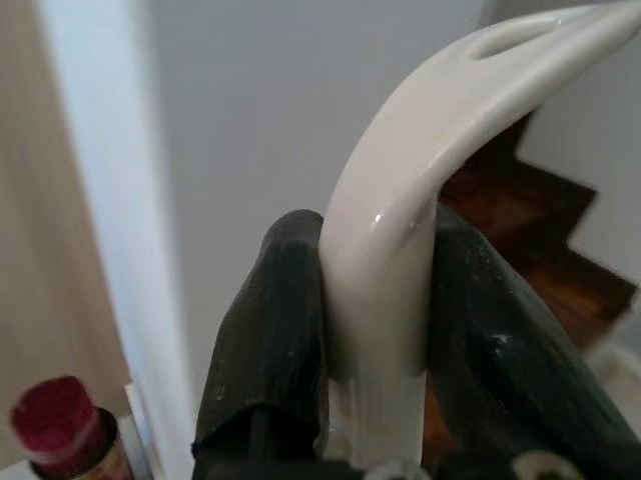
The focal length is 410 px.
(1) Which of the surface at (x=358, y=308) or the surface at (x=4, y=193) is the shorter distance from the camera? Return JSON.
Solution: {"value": "surface at (x=358, y=308)"}
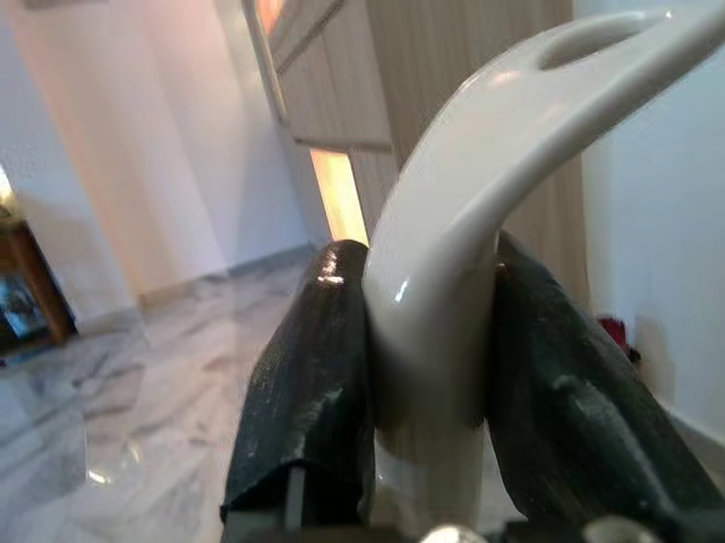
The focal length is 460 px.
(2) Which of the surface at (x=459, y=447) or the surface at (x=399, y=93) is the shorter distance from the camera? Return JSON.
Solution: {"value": "surface at (x=459, y=447)"}
